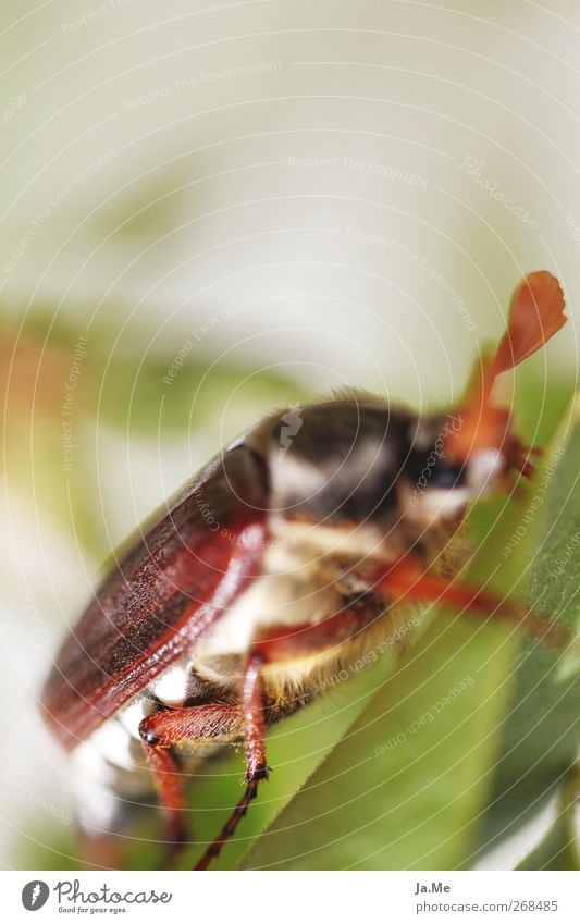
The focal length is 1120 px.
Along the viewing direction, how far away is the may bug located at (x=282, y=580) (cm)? ~4.5 cm
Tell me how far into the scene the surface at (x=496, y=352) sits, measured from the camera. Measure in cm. ~4.8 cm
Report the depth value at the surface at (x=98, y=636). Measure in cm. ~4.6 cm
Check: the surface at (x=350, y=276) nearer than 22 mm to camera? No
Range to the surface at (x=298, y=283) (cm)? ~4.8 cm
